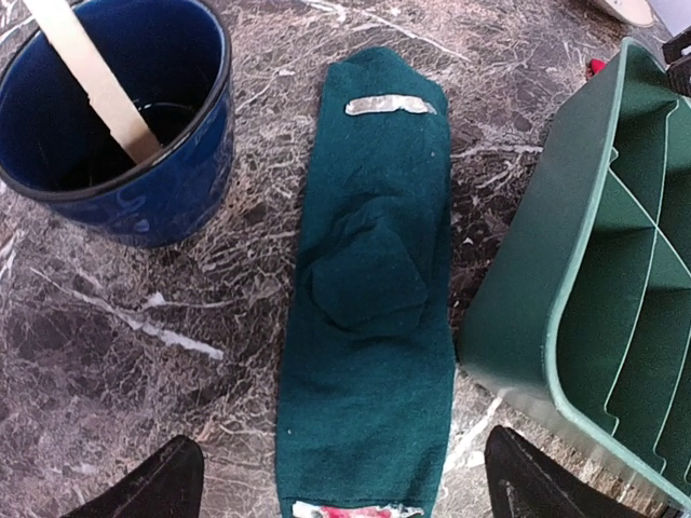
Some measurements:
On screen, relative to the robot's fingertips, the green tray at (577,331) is higher.
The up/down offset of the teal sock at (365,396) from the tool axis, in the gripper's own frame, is 0.038 m down.
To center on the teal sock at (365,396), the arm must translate right.
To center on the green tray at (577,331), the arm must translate right.
